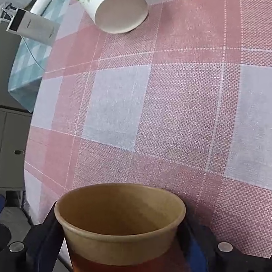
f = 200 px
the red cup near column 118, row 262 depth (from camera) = 76mm
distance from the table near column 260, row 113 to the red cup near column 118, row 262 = 115mm
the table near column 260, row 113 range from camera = 110mm
